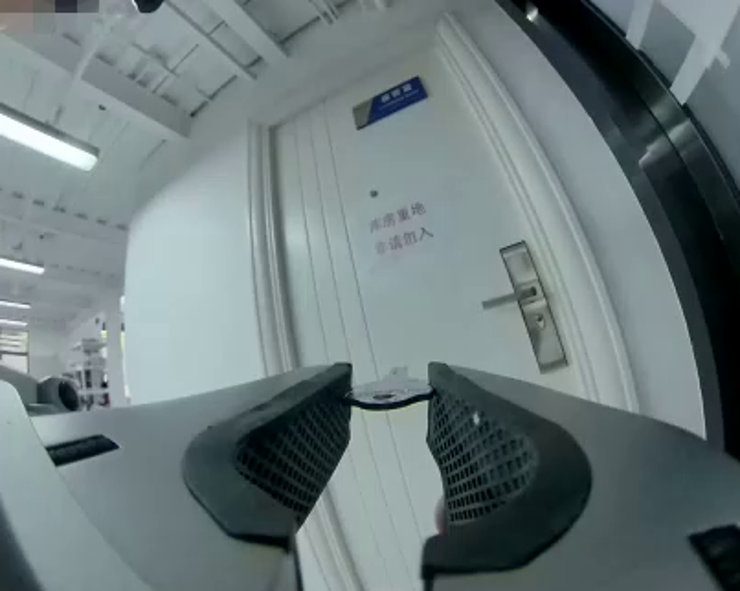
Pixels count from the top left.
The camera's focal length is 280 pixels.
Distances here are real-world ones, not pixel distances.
Operator: What distance separates pixel <204, 323> from pixel <270, 94>?
Robot: approx. 117 cm
Operator: What distance separates pixel <123, 314> from pixel <443, 199>?
Robot: approx. 206 cm
Operator: What distance separates pixel <461, 178> from pixel <370, 164>?
Robot: approx. 33 cm
Operator: How far is pixel <461, 178> from me, looking through this camera?
Robot: approx. 74 cm
Operator: Tell me how far into the scene pixel <204, 323> sits, measured from the camera.
Robot: approx. 111 cm
Operator: Which is the more faraway one, pixel <489, 13> or pixel <123, 314>?
Robot: pixel <123, 314>
Operator: Checking: how far is pixel <370, 164> from my camera right now?
Robot: approx. 88 cm
Operator: When you look at this photo, can you tell me which of the two, pixel <443, 199> or pixel <270, 94>, is positioned farther away from the camera that took it?
Robot: pixel <270, 94>
